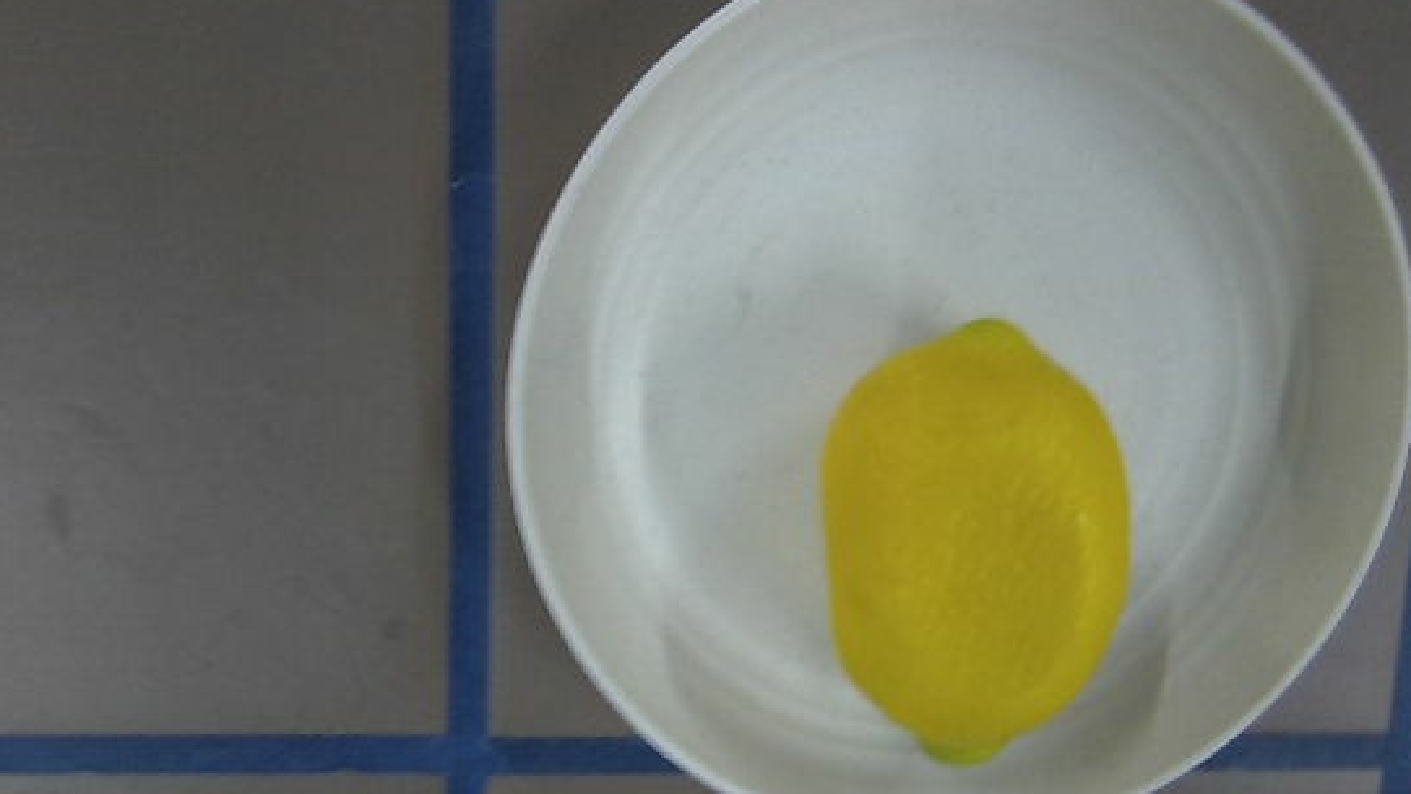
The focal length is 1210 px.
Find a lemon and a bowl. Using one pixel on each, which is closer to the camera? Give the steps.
Lemon: at (974, 480), depth ≈ 24.2 cm
Bowl: at (946, 123), depth ≈ 26.8 cm
Compare the depths: 24.2 < 26.8
Answer: lemon
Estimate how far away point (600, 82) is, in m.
0.266
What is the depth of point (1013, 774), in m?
0.286
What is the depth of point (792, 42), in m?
0.256
